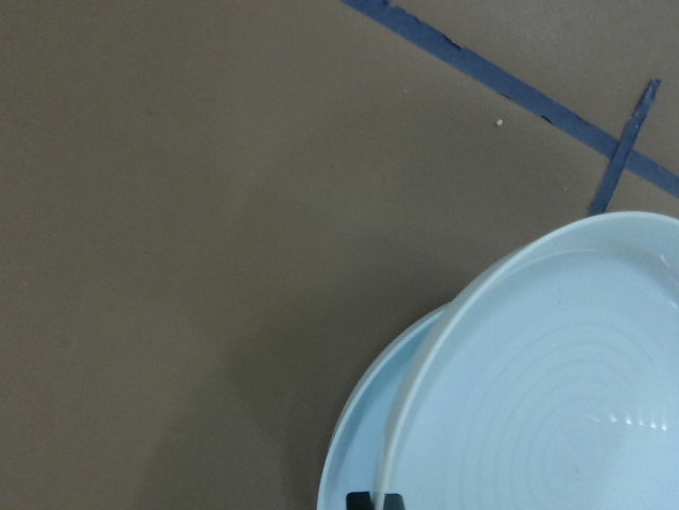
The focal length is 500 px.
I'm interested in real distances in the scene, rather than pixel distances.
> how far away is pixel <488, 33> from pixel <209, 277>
approximately 6.0 inches
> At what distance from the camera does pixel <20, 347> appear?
approximately 6.9 inches
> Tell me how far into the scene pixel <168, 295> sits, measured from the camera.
approximately 7.3 inches
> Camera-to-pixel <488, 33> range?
approximately 8.2 inches
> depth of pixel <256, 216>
approximately 7.5 inches
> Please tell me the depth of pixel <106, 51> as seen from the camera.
approximately 6.7 inches
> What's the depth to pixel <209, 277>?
approximately 7.5 inches
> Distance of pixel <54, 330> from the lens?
approximately 7.0 inches
